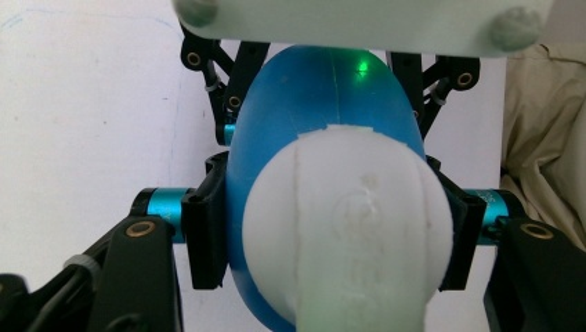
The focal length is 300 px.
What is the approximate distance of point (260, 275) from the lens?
0.06 meters

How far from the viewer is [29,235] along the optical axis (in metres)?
0.27

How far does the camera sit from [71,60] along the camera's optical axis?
0.919ft

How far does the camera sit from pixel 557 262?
61mm

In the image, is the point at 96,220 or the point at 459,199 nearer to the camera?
the point at 459,199

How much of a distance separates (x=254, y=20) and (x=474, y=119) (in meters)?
0.28

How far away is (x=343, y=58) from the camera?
8.3cm

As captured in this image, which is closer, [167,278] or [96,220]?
[167,278]

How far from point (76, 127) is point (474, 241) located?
32.3 cm

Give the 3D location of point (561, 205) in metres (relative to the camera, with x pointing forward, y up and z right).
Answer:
(0.365, -0.048, 0.329)

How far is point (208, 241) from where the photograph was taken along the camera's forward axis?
0.08 metres

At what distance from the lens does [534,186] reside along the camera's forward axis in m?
0.39

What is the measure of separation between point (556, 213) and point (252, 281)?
439 mm

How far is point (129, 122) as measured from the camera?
0.908 ft

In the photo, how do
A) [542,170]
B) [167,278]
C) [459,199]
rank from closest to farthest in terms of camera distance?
[167,278], [459,199], [542,170]

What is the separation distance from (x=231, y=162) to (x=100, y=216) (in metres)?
0.25

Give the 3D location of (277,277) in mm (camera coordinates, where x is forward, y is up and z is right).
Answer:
(60, -22, -3)

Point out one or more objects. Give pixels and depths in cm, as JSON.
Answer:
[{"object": "bottle", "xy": [304, 125], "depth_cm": 7.5}]
